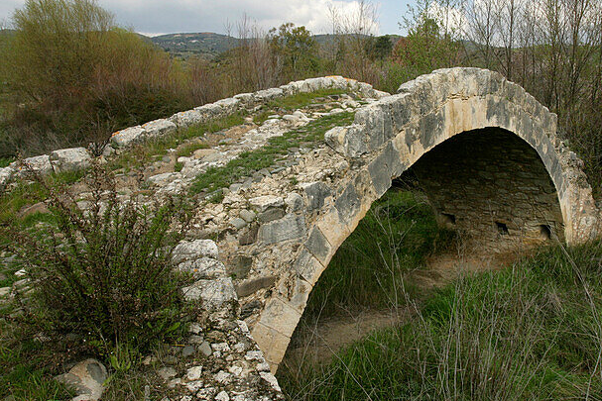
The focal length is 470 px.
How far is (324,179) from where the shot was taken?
14.0ft

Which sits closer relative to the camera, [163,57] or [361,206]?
[361,206]

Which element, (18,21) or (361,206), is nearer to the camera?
(361,206)

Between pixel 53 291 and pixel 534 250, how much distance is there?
718 centimetres

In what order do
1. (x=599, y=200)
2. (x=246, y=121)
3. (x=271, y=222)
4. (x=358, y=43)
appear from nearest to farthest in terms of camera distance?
(x=271, y=222) → (x=246, y=121) → (x=599, y=200) → (x=358, y=43)

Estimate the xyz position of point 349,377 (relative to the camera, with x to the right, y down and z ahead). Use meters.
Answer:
(0.44, 1.48, 4.10)

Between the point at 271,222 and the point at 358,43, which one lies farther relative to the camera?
the point at 358,43

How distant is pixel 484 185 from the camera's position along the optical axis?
755 cm

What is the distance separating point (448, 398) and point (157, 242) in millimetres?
2268

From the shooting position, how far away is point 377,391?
3.93 meters

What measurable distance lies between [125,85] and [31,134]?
234 cm

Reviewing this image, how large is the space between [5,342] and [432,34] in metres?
12.0

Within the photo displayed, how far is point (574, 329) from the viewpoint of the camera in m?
4.92

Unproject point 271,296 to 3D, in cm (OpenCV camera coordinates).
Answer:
(-21, 74, 383)

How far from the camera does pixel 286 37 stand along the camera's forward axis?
1759 cm

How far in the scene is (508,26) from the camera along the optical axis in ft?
35.8

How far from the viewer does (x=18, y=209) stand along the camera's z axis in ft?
13.9

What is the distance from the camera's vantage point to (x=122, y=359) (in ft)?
7.82

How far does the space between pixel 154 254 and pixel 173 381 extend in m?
0.70

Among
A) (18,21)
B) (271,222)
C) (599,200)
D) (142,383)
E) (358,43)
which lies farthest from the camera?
(18,21)

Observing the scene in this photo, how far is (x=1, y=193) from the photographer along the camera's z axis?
175 inches

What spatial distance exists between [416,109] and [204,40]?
4146 cm

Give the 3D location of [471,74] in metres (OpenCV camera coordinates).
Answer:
(2.07, -1.52, 5.33)
